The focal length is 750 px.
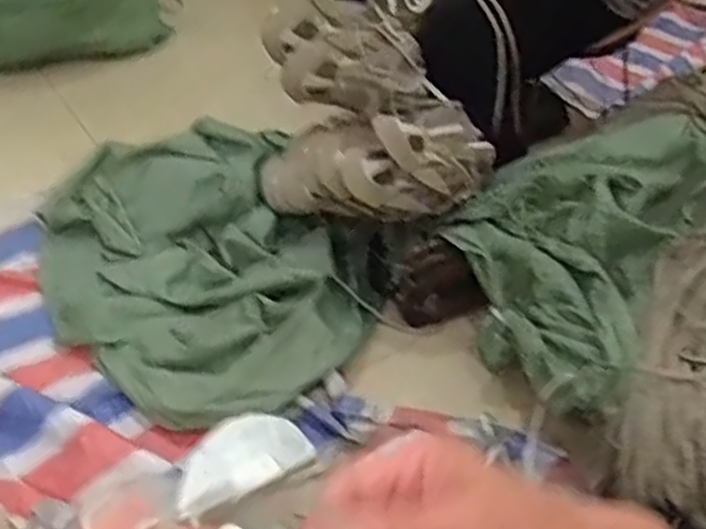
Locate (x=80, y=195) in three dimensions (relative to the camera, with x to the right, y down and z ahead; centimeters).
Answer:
(-47.7, -12.1, 130.6)

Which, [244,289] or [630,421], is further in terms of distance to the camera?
[244,289]

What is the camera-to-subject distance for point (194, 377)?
1073mm

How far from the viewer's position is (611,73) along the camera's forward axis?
1.551 m

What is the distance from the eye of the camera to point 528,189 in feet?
3.679

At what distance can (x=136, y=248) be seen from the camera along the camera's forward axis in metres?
1.224

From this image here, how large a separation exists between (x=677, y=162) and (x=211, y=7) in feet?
4.312

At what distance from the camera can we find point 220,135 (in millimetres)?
1372

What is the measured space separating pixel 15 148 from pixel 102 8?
0.362 m

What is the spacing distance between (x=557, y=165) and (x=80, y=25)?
3.658 ft

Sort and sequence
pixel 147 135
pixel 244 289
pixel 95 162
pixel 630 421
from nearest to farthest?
pixel 630 421 < pixel 244 289 < pixel 95 162 < pixel 147 135

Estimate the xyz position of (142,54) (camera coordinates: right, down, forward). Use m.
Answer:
(-0.489, -0.488, 1.731)

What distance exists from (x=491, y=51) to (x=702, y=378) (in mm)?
562

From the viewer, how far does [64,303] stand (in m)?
1.208

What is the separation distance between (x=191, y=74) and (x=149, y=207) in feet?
1.729

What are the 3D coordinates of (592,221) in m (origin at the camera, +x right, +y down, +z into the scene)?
(0.337, -0.061, 1.052)

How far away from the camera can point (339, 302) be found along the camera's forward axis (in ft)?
3.836

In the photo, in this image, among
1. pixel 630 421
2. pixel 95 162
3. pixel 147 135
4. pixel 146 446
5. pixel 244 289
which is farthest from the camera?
pixel 147 135

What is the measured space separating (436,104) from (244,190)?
362 mm

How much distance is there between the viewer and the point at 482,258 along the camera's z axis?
1.095 metres

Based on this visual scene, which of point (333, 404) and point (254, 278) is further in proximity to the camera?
point (254, 278)

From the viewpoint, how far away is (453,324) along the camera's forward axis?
1.156m

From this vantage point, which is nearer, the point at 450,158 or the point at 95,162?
the point at 450,158
